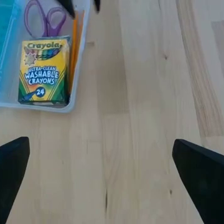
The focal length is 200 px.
Is moving up or moving down in the wrist cam view what aims the gripper at the crayon box @ <44, 71>?
Options: up | down
up
Along the gripper's axis, how far is the crayon box @ <44, 71> ahead of the jaws?
Options: 13.1 inches | 8.0 inches
8.0 inches
On which side, left or right, of the fingers is the crayon box @ <44, 71>?
Options: left | right
left
